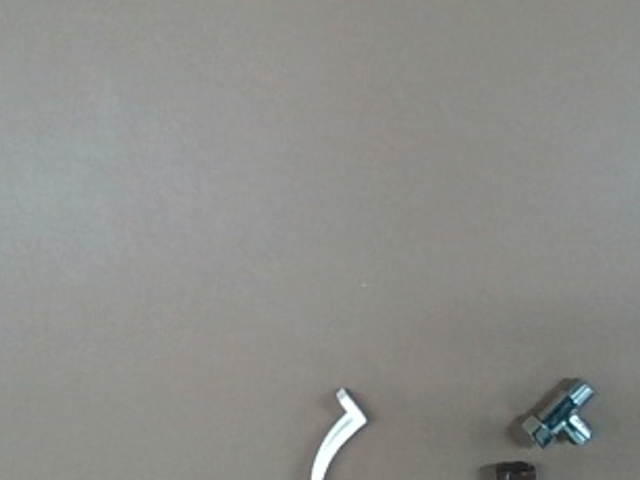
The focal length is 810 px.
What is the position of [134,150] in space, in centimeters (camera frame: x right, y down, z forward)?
(-14.5, -7.0, 62.6)

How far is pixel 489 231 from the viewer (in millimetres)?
628

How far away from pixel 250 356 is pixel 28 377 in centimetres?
17.6

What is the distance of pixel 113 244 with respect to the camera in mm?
627

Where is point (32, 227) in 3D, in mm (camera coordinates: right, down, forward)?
(-225, -10, 626)

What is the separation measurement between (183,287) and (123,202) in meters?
0.081

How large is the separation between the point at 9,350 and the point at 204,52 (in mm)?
278

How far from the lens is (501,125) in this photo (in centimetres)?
62.8

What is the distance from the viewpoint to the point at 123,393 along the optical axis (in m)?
0.627

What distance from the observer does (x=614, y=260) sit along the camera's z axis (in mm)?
629

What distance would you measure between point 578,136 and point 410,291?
178mm

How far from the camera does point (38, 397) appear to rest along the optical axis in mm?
627

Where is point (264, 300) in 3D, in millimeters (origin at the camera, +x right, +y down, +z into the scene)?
(-43, 47, 628)

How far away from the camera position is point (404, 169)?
0.628m

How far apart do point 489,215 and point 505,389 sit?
0.449ft

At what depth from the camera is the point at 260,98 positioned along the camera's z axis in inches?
24.67

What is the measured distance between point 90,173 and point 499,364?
1.155 ft

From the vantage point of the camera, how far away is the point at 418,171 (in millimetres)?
628
